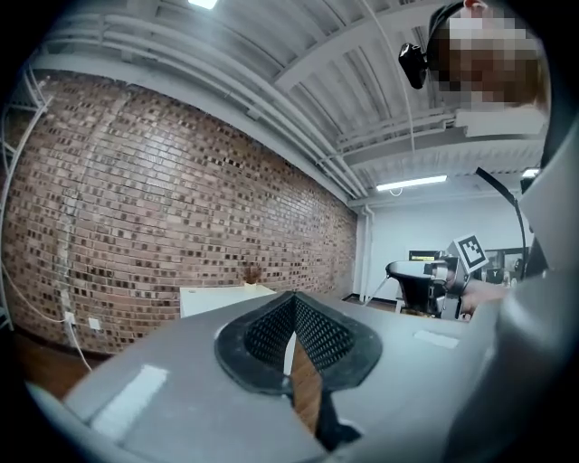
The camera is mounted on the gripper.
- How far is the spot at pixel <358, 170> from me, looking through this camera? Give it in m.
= 2.58
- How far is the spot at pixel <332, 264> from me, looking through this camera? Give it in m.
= 2.49
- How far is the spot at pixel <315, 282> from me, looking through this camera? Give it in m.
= 2.09
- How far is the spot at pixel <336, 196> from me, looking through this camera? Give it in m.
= 2.73
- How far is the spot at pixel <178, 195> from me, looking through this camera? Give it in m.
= 0.88
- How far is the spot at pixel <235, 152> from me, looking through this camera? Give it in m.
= 1.22
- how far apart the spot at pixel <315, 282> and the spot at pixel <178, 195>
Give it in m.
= 2.09
